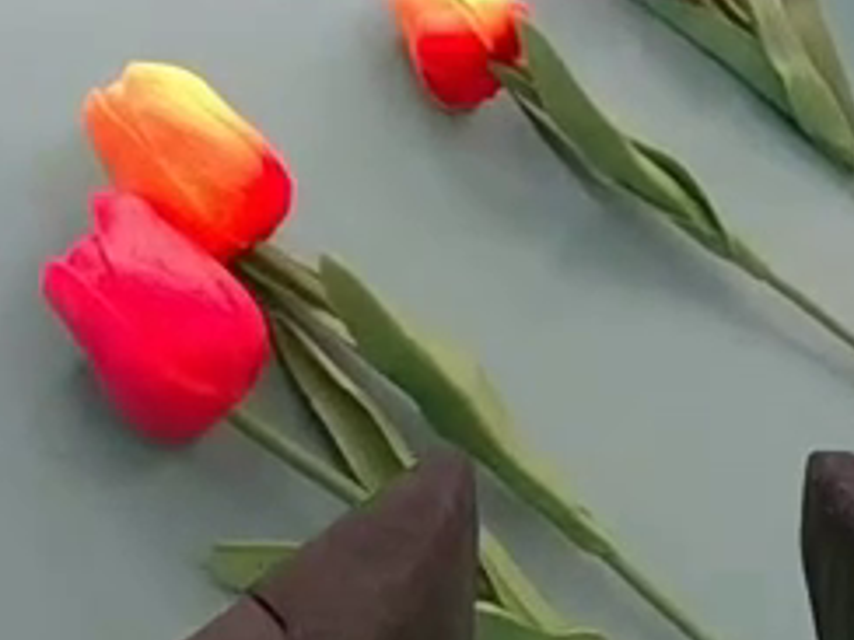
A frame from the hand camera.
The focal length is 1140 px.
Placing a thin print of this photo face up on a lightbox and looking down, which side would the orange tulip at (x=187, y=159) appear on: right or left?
left
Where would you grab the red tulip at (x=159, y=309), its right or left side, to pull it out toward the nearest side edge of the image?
left
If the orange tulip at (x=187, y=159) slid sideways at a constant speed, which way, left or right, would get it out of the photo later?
right
